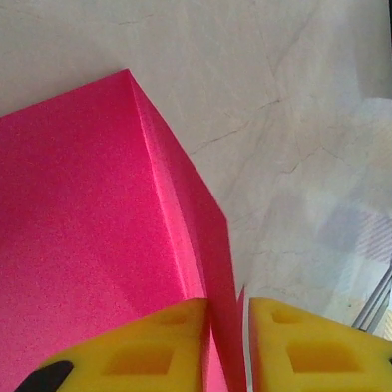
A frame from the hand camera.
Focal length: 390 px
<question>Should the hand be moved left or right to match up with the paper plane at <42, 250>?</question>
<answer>left</answer>
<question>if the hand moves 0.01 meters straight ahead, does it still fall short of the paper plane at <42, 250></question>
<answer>Yes</answer>
